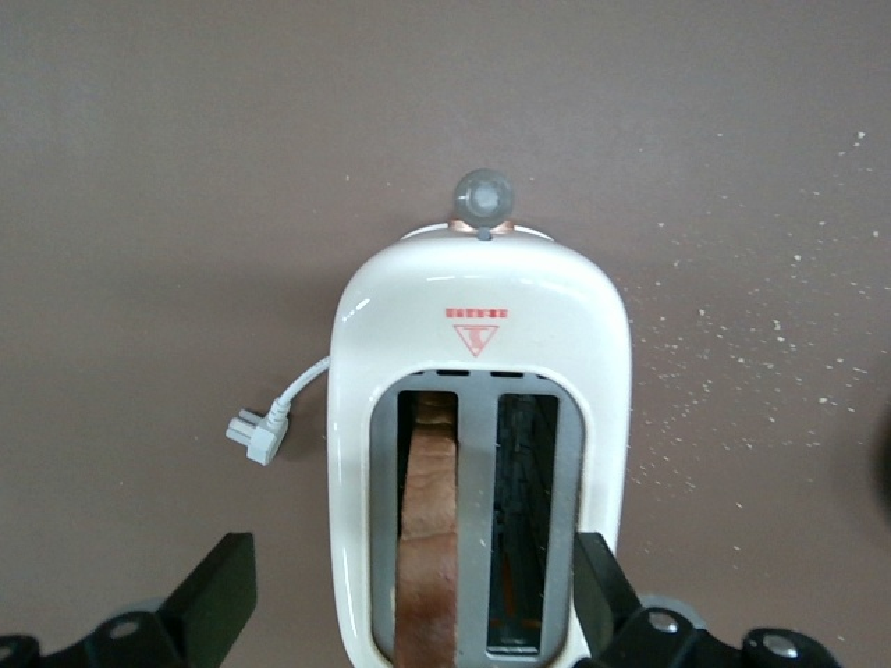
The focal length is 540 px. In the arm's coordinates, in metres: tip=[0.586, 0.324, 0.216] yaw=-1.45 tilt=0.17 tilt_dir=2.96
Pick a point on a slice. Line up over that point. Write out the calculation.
Slice: pixel (430, 557)
Where the gripper would land: (422, 511)
Gap right in the image ≈ 0.004 m
Gap up in the image ≈ -0.008 m
Image right, in the arm's axes = (cos(yaw), sin(yaw)) = (cos(-1.45), sin(-1.45)) = (0.121, -0.993)
Image up, in the arm's axes = (-sin(yaw), cos(yaw)) = (0.993, 0.121)
Move = gap right · image right + gap up · image up = 0.004 · (0.121, -0.993) + (-0.008) · (0.993, 0.121) = (-0.007, -0.005) m
Target = tip + move = (0.586, 0.324) + (-0.007, -0.005) = (0.579, 0.319) m
Distance to move = √((-0.007)² + (-0.005)²) = 0.009 m
Lined up before the move (within 0.02 m)? 0.009 < 0.02, so yes
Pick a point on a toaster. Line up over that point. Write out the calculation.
Toaster: pixel (474, 348)
Where the gripper would land: (422, 511)
Gap right in the image ≈ 0.018 m
Gap up in the image ≈ 0.045 m
Image right, in the arm's axes = (cos(yaw), sin(yaw)) = (cos(-1.45), sin(-1.45)) = (0.121, -0.993)
Image up, in the arm's axes = (-sin(yaw), cos(yaw)) = (0.993, 0.121)
Move = gap right · image right + gap up · image up = 0.018 · (0.121, -0.993) + 0.045 · (0.993, 0.121) = (0.047, -0.012) m
Target = tip + move = (0.586, 0.324) + (0.047, -0.012) = (0.633, 0.312) m
Distance to move = √(0.047² + (-0.012)²) = 0.049 m
Lined up before the move (within 0.02 m)? 0.049 ≥ 0.02, so no
